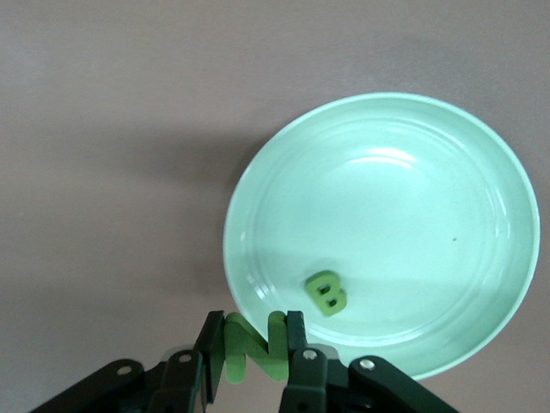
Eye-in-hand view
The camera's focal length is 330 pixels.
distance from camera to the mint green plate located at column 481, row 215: 0.22 m
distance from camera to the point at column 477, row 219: 0.22 m
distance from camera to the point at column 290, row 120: 0.22 m
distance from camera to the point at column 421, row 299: 0.24 m
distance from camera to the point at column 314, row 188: 0.23 m
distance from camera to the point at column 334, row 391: 0.11 m
